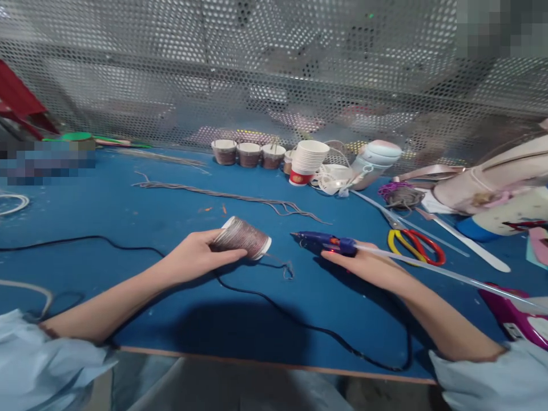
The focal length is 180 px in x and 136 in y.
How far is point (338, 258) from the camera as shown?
0.915 ft

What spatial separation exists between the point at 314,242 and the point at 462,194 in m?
0.459

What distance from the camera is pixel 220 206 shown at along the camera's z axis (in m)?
0.401

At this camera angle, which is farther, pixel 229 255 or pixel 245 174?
pixel 245 174

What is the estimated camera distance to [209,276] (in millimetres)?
276

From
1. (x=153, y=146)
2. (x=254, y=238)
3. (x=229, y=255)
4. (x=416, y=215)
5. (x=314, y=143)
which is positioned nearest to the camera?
(x=229, y=255)

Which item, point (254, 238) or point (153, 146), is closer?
point (254, 238)

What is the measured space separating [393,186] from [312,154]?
291 millimetres

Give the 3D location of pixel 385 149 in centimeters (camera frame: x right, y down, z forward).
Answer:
(25.2, -16.8, 42.2)

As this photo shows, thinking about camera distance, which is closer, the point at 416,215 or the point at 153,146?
the point at 416,215

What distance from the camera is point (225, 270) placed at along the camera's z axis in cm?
28.8

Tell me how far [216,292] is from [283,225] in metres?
0.201

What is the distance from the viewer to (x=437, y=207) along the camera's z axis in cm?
51.4

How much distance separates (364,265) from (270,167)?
41.0 centimetres

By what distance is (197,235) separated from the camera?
224 millimetres

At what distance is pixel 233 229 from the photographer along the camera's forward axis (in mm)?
241

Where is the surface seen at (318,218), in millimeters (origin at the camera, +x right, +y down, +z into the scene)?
(100, 40, 411)

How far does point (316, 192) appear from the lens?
1.613ft

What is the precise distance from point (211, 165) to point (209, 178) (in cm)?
9.1

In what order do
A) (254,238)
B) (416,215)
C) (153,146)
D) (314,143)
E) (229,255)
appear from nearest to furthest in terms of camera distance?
(229,255), (254,238), (314,143), (416,215), (153,146)

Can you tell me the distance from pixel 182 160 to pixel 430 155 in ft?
2.799

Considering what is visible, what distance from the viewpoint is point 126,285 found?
18.5cm

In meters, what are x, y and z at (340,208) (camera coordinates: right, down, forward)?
(0.163, 0.010, 0.452)
